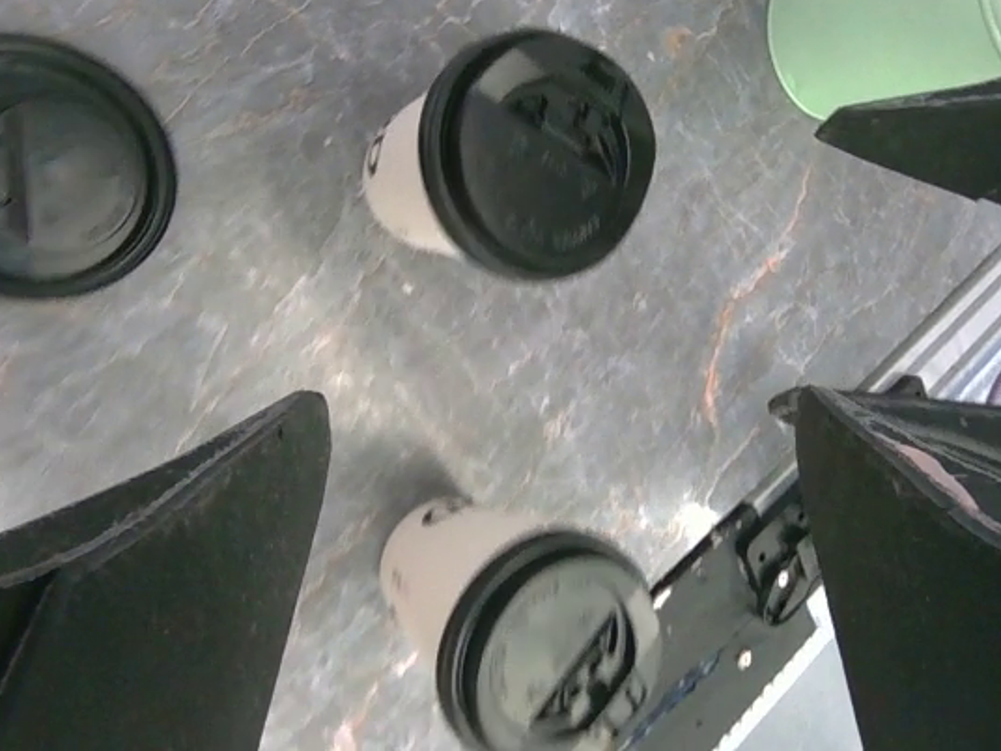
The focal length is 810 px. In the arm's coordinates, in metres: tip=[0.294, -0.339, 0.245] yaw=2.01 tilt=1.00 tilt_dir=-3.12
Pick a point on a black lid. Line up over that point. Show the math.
Black lid: pixel (19, 170)
Spot straight below the gripper: (274, 347)
Gap right in the picture ≈ -0.091 m
Gap up in the picture ≈ 0.068 m
Picture right, in the arm's axes = (cos(yaw), sin(yaw)) = (cos(2.01), sin(2.01)) = (-0.425, 0.905)
Picture up, in the arm's axes = (-sin(yaw), cos(yaw)) = (-0.905, -0.425)
Move = gap right * picture right + gap up * picture up = -0.091 * (-0.425, 0.905) + 0.068 * (-0.905, -0.425) = (-0.023, -0.111) m
New position = tip + move = (0.294, -0.339) + (-0.023, -0.111) = (0.271, -0.450) m
Length of the move = sqrt((-0.023)^2 + (-0.111)^2) = 0.113 m
Lined up before moving (within 0.02 m)? 0.113 >= 0.02, so no
